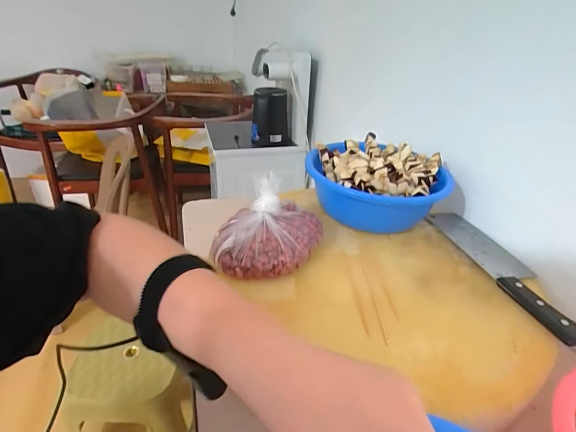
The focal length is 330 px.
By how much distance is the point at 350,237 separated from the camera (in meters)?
0.483

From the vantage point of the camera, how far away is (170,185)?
69.20 inches

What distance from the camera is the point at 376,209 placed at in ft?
1.476

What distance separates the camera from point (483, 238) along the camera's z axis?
489 mm

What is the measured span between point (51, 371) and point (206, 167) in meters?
0.988

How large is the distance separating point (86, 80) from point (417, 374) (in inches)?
95.27

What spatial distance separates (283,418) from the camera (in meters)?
0.177

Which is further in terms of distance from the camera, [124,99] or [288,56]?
[124,99]

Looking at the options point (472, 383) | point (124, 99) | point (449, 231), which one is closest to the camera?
point (472, 383)

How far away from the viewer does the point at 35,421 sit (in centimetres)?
103.9

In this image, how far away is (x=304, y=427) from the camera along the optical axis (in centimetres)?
17.5

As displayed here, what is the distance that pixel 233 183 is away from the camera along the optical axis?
1.149 meters

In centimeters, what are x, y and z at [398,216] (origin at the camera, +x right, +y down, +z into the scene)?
(15.6, 0.0, 46.4)

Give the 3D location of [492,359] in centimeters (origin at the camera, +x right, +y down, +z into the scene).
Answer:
(19.7, 13.8, 31.8)

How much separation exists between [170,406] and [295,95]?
962 millimetres

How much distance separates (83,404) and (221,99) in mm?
1629

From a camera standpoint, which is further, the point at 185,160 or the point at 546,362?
the point at 185,160

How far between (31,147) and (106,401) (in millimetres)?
1762

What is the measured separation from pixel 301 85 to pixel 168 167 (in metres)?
0.965

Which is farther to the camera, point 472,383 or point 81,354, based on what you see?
point 81,354

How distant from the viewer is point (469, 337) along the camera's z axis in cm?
34.0

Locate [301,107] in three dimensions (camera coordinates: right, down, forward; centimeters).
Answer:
(4.4, -36.2, 110.1)

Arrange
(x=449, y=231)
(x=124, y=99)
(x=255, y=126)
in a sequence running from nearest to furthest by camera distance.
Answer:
(x=449, y=231) → (x=255, y=126) → (x=124, y=99)
